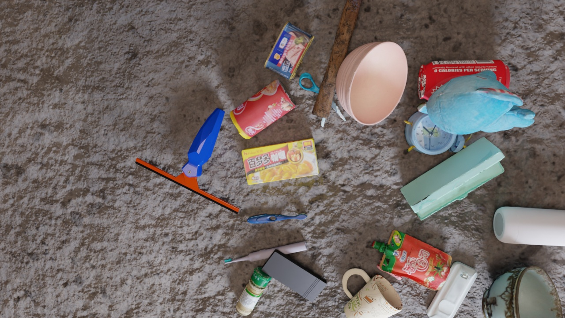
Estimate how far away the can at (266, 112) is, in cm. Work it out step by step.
Opposite edges: (235, 127), (286, 92)
Physical span ≈ 12.4 cm
Span in pixels = √((286 − 235)² + (127 − 92)²) = 62 px
Focal length ≈ 410 px
Distance from the camera = focal length × physical span ÷ span in pixels = 410 × 12.4 ÷ 62 = 82.0 cm
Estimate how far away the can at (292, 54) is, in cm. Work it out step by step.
Opposite edges: (300, 29), (278, 73)
Physical span ≈ 9.7 cm
Span in pixels = √((300 − 278)² + (73 − 29)²) = 49 px
Distance from the camera = focal length × physical span ÷ span in pixels = 410 × 9.7 ÷ 49 = 81.2 cm
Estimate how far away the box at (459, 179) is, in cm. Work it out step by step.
Opposite edges: (410, 206), (500, 150)
Physical span ≈ 20.4 cm
Span in pixels = √((500 − 410)² + (206 − 150)²) = 106 px
Distance from the camera = focal length × physical span ÷ span in pixels = 410 × 20.4 ÷ 106 = 78.9 cm
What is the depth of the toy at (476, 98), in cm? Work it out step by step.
Opposite edges: (419, 111), (517, 95)
Physical span ≈ 16.3 cm
Span in pixels = √((517 − 419)² + (111 − 95)²) = 99 px
Distance from the camera = focal length × physical span ÷ span in pixels = 410 × 16.3 ÷ 99 = 67.5 cm
